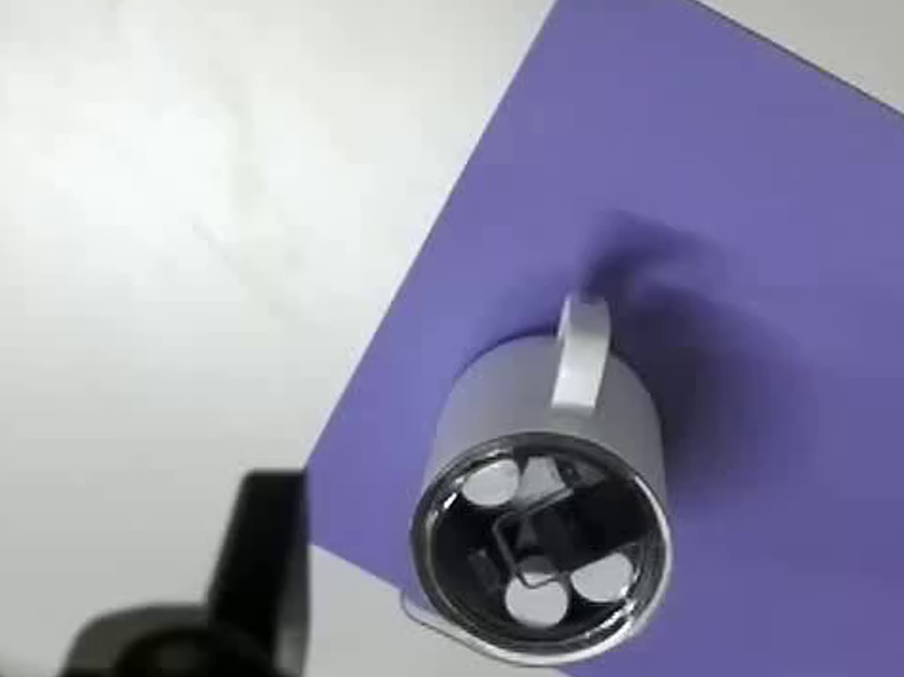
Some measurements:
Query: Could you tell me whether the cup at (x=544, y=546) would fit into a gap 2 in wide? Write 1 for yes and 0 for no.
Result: 0
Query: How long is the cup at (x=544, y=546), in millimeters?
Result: 126
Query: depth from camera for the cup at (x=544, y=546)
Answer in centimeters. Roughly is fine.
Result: 46
